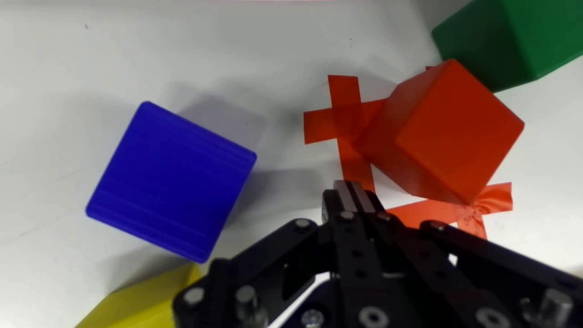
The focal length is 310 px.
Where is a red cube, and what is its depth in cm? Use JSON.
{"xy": [455, 132], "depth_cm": 13.7}
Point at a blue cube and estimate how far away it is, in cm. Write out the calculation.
Location: (171, 182)
Edge pixels: (112, 156), (229, 212)
Apparent size = √((229 − 112)² + (212 − 156)²) = 130 px
Real size ≈ 4.9 cm
Distance from the camera = focal length × real size / apparent size = 310 × 4.9 / 130 = 11.7 cm
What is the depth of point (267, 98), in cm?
17.8
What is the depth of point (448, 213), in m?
0.194
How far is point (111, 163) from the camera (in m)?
0.118
